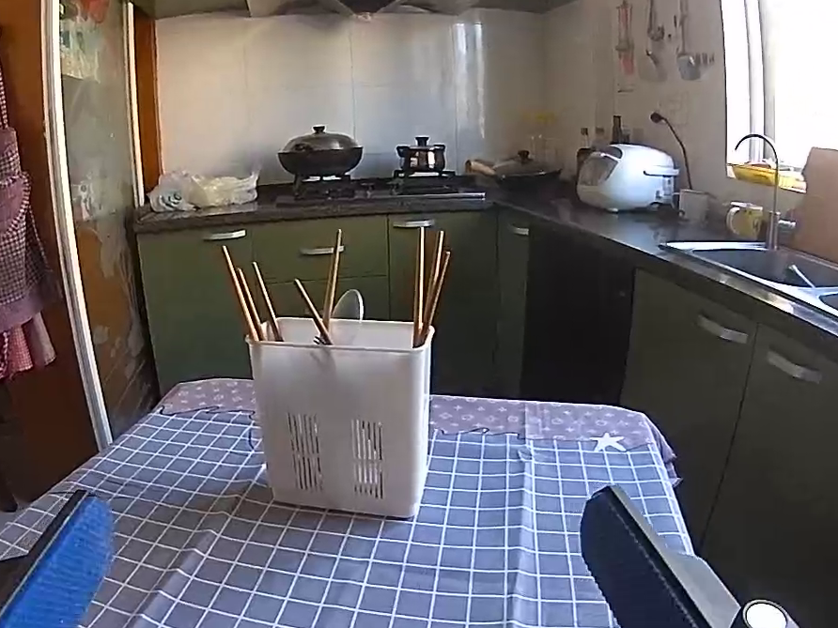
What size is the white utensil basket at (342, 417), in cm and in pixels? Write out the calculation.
Physical span ≈ 16.3 cm
Opposite edges: (334, 508), (342, 320)
Span in pixels = √((342 - 334)² + (508 - 320)²) = 188 px
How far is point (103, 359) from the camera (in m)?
1.577
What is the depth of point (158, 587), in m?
0.401
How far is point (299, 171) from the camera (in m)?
2.091
